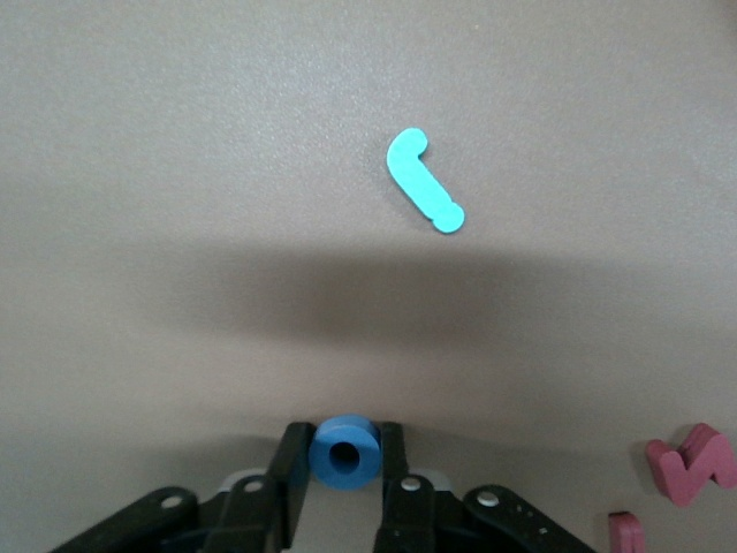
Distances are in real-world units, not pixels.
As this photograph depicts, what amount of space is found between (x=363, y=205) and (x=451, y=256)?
3.4cm

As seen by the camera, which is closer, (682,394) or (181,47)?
(181,47)

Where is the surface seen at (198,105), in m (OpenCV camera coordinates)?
(-0.054, -0.055, 0.139)

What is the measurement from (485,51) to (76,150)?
133mm

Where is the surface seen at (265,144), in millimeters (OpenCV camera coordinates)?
(-34, -44, 142)

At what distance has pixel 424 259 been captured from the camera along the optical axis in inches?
5.84

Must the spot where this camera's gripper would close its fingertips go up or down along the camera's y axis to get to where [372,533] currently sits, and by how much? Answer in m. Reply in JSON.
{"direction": "down", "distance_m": 0.033}

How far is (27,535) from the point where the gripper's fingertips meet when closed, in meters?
0.123

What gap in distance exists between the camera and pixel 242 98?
13.9cm

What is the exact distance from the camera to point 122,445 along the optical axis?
0.160 m

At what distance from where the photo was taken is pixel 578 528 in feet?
0.547

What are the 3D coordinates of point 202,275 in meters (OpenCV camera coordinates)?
(-0.057, -0.002, 0.149)

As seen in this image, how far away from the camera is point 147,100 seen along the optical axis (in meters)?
0.139

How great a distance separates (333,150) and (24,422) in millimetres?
146

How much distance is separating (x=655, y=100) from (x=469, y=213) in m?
0.068

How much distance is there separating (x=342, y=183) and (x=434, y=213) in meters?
0.031

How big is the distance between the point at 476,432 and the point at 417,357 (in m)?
0.036

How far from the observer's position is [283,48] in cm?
13.7

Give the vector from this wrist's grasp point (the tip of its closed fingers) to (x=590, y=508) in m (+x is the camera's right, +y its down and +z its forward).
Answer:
(0.092, 0.023, 0.001)

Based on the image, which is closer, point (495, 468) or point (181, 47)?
point (181, 47)

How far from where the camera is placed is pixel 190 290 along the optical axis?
0.492 feet

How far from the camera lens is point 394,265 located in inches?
5.85

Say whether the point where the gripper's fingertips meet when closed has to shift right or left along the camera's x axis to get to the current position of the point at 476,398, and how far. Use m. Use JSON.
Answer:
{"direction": "right", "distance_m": 0.047}

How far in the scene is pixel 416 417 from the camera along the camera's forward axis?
0.520ft
